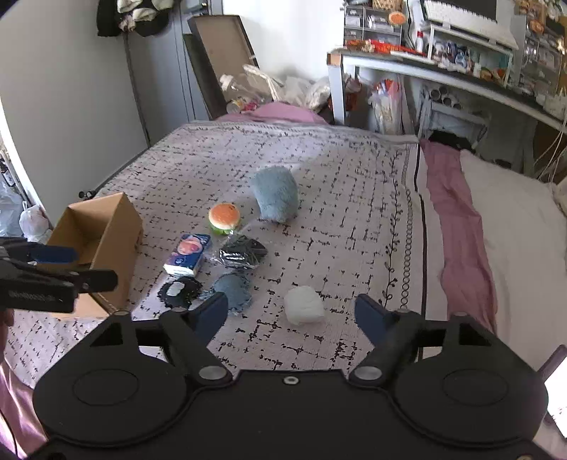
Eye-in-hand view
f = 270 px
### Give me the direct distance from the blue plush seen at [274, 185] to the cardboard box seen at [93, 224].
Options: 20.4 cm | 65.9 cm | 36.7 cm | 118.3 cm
36.7 cm

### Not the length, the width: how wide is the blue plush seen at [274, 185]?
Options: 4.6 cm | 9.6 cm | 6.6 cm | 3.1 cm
6.6 cm

